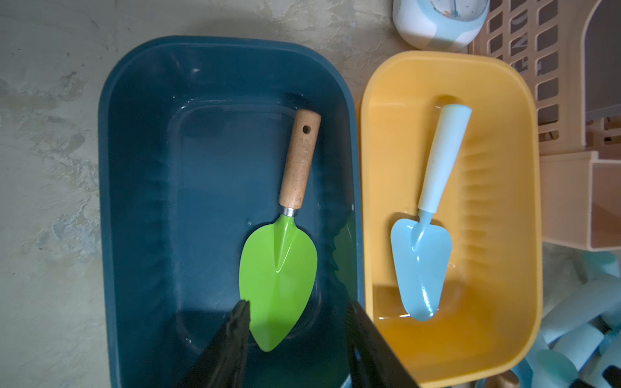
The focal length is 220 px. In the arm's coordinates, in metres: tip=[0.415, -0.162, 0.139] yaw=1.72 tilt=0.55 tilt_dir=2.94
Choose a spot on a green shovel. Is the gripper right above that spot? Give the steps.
Green shovel: pixel (279, 268)
Going straight down, the gripper lands at: (278, 252)
Gap right in the image ~ 0.000 m
Gap up in the image ~ -0.013 m
Image right, in the arm's axes = (cos(yaw), sin(yaw)) = (cos(1.72), sin(1.72)) = (-0.149, 0.989)
Image up, in the arm's axes = (-sin(yaw), cos(yaw)) = (-0.989, -0.149)
Move = gap right * image right + gap up * image up = 0.000 * (-0.149, 0.989) + (-0.013) * (-0.989, -0.149) = (0.013, 0.002) m
Target = tip + move = (0.415, -0.162) + (0.013, 0.002) = (0.428, -0.160) m
Length of the move = sqrt(0.013**2 + 0.002**2) = 0.013 m
Lined up (within 0.02 m)? 0.013 < 0.02, so yes
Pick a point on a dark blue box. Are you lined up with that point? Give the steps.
Dark blue box: pixel (134, 168)
Going straight down, the gripper lands at: (278, 252)
Gap right in the image ~ -0.103 m
Gap up in the image ~ 0.066 m
Image right, in the arm's axes = (cos(yaw), sin(yaw)) = (cos(1.72), sin(1.72)) = (-0.149, 0.989)
Image up, in the arm's axes = (-sin(yaw), cos(yaw)) = (-0.989, -0.149)
Move = gap right * image right + gap up * image up = -0.103 * (-0.149, 0.989) + 0.066 * (-0.989, -0.149) = (-0.050, -0.112) m
Target = tip + move = (0.415, -0.162) + (-0.050, -0.112) = (0.365, -0.274) m
Length of the move = sqrt((-0.050)**2 + (-0.112)**2) = 0.123 m
Lined up (within 0.02 m)? 0.123 >= 0.02, so no
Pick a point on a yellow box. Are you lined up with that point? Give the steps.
Yellow box: pixel (504, 201)
Going straight down, the gripper lands at: (278, 252)
Gap right in the image ~ 0.214 m
Gap up in the image ~ 0.043 m
Image right, in the arm's axes = (cos(yaw), sin(yaw)) = (cos(1.72), sin(1.72)) = (-0.149, 0.989)
Image up, in the arm's axes = (-sin(yaw), cos(yaw)) = (-0.989, -0.149)
Move = gap right * image right + gap up * image up = 0.214 * (-0.149, 0.989) + 0.043 * (-0.989, -0.149) = (-0.074, 0.205) m
Target = tip + move = (0.415, -0.162) + (-0.074, 0.205) = (0.341, 0.043) m
Length of the move = sqrt((-0.074)**2 + 0.205**2) = 0.218 m
Lined up (within 0.02 m)? 0.218 >= 0.02, so no
